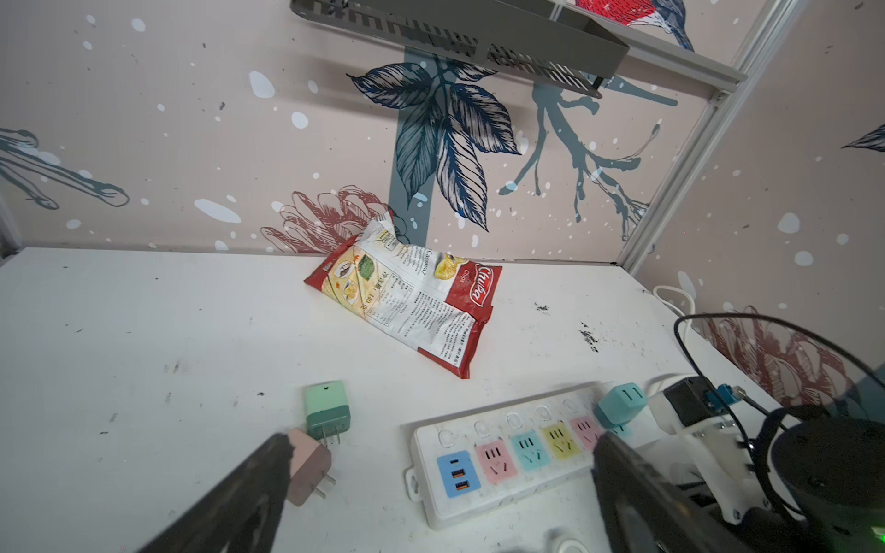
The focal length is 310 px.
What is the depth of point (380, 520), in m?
0.28
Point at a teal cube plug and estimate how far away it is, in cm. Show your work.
Pixel: (327, 408)
Edges: (307, 413), (349, 410)
Span in the image = √((349 − 307)² + (413 − 410)²) = 42 px
Actual span ≈ 4.1 cm
Distance from the camera = focal length × actual span / span in the image = 310 × 4.1 / 42 = 30.3 cm
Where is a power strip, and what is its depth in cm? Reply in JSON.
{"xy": [486, 457], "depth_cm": 30.9}
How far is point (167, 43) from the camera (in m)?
0.40
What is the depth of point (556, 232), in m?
0.75
